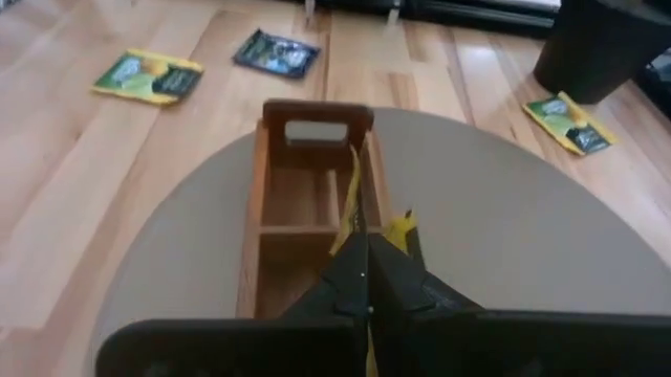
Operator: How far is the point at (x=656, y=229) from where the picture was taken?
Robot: 0.274 meters
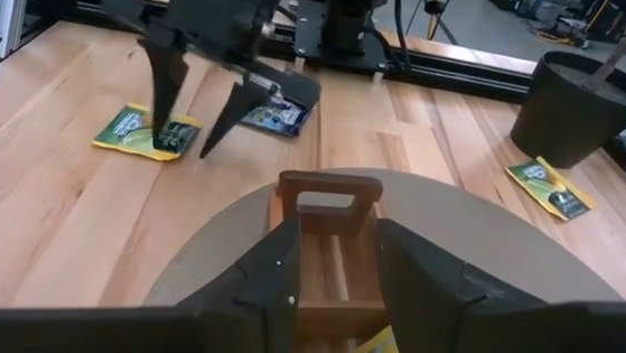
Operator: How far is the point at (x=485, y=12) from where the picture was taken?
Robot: 4.017 meters
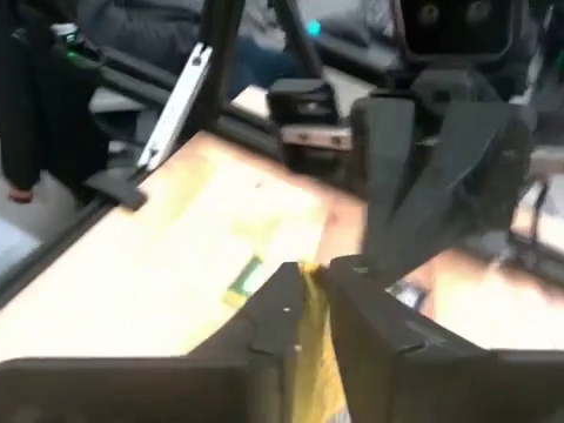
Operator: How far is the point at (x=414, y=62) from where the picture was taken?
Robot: 0.191 meters
